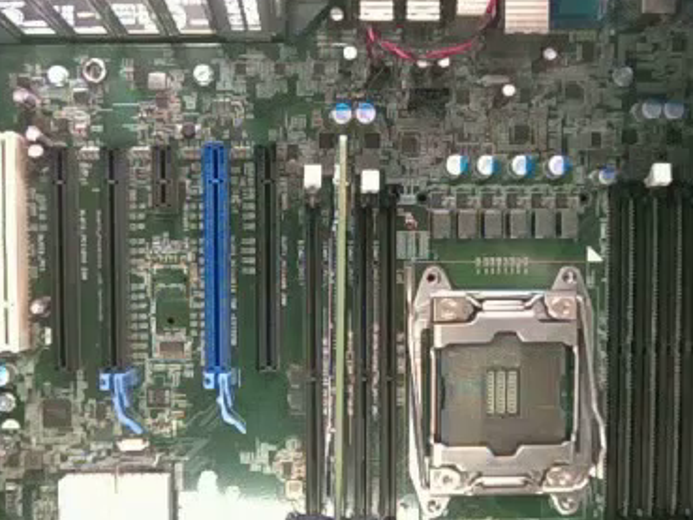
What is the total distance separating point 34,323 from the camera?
0.293 m

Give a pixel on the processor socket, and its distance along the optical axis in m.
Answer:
[504, 383], 0.304 m

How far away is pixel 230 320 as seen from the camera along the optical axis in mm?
297

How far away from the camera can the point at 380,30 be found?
30.5 cm

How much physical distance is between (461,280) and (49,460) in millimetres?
185

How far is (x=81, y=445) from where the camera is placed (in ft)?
0.964

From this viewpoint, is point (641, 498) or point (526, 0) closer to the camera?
point (526, 0)

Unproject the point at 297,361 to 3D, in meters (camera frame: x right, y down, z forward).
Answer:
(-0.020, 0.042, 0.301)

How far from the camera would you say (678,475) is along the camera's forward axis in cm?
31.0

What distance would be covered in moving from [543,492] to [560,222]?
0.364ft

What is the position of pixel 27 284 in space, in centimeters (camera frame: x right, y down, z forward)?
(-12.9, 1.0, 29.1)

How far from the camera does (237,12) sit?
269mm

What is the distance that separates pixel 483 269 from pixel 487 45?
0.091 meters

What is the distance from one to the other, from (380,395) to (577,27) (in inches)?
6.72

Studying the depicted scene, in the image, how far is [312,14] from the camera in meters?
0.304

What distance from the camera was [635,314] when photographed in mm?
311

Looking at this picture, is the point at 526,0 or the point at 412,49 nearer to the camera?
the point at 526,0

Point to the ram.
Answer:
(342, 320)
